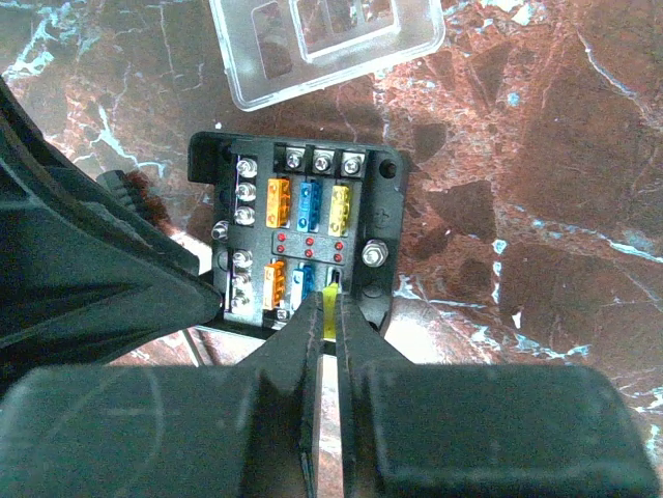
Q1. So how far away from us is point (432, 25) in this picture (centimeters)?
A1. about 14.4 cm

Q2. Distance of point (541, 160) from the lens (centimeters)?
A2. about 15.9 cm

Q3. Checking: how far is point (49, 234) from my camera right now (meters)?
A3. about 0.114 m

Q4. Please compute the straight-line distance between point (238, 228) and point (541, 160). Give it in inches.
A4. about 5.0 in

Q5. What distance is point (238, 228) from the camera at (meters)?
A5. about 0.177 m

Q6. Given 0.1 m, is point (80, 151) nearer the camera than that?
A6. no

